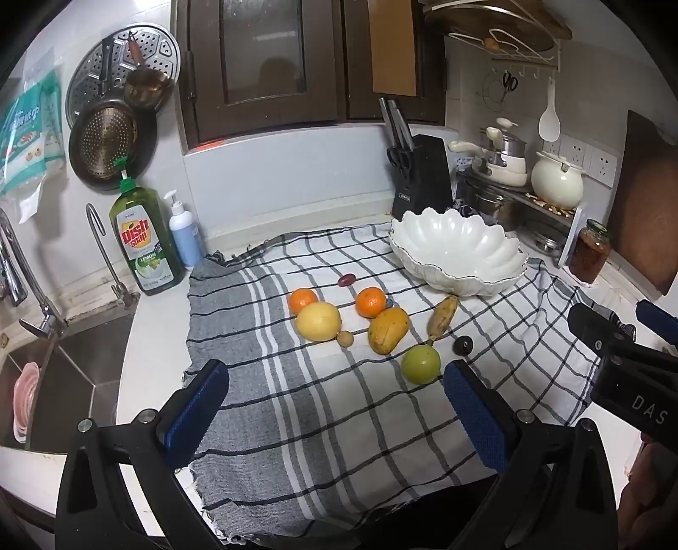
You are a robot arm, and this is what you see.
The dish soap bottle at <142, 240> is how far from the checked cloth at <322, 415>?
About 0.450 m.
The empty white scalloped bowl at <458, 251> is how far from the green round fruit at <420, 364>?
About 0.347 m.
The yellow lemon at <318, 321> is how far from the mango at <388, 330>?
About 0.094 m.
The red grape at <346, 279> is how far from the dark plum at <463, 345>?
About 0.228 m.
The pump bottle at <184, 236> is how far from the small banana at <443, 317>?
About 0.514 m.
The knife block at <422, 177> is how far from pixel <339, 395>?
About 0.522 m.
